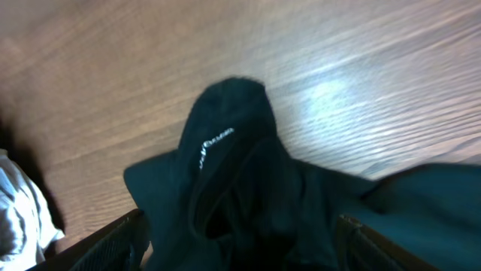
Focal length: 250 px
Along the gripper's forward direction, how far do the fingertips have left to the cloth near 28,232? Use a full sentence.

In the pointing direction, the distance still to close between the jaws and the cloth near 28,232 is 11.9 cm.

Along the gripper's forward direction, how far do the fingertips have left to the dark fabric near 274,228? Use a full sentence.

In the pointing direction, the distance still to close between the jaws and the dark fabric near 274,228 is 8.6 cm.

Give the horizontal offset in the image from the fingertips to the cloth near 28,232. Use a full sentence.

Compared with the fingertips, the cloth near 28,232 sits off to the side by 23.1 cm to the left.

What horizontal-and-vertical displacement aligns the gripper with the dark fabric near 274,228? Use a full sentence.

Along its own axes, the gripper should go toward the dark fabric near 274,228 by 3.0 cm to the right and 9.5 cm down.

